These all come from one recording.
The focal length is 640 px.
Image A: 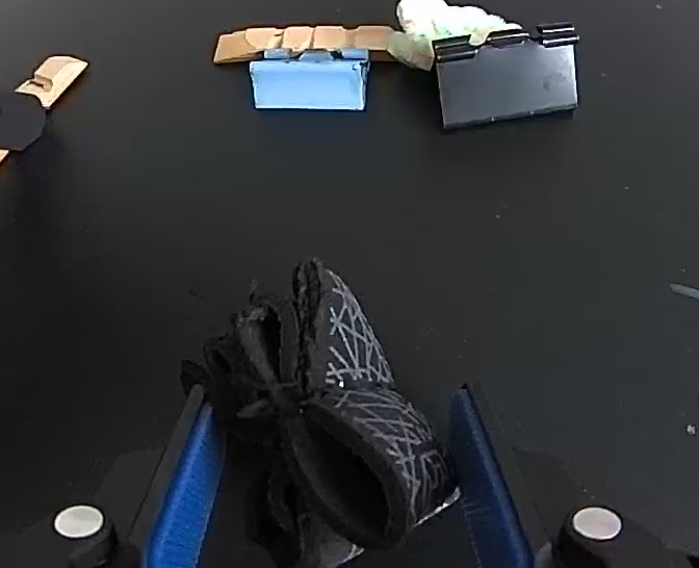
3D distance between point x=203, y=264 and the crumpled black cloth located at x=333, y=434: 0.075 m
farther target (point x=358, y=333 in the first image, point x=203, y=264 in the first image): point x=203, y=264 in the first image
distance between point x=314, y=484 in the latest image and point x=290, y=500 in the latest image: 0.010 m
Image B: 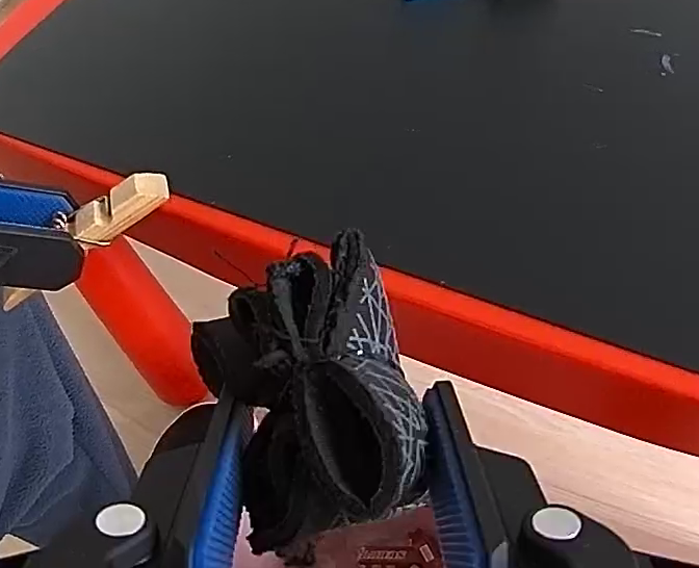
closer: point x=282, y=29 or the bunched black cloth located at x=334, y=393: the bunched black cloth located at x=334, y=393
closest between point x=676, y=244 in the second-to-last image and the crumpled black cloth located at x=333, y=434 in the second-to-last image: the crumpled black cloth located at x=333, y=434 in the second-to-last image
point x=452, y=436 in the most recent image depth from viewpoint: 0.099 m
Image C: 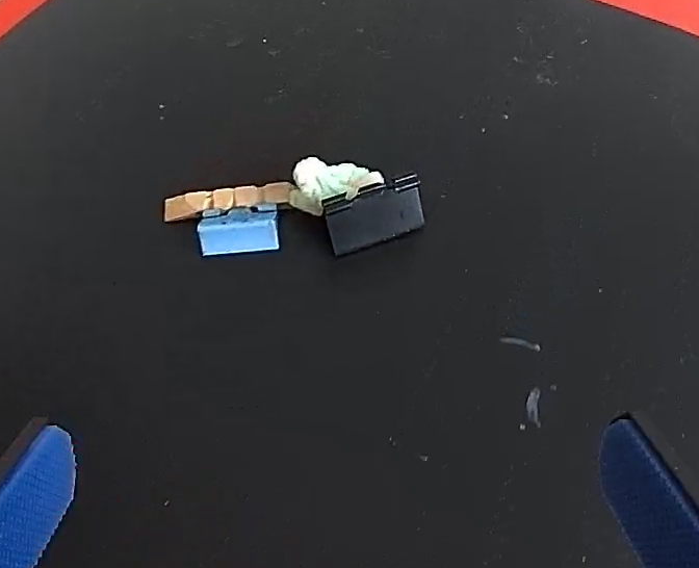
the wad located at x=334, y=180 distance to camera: 0.257 m
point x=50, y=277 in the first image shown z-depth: 0.157 m
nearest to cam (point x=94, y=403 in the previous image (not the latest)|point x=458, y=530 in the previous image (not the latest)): point x=458, y=530 in the previous image (not the latest)
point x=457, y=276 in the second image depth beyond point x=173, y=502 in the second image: 0.141 m
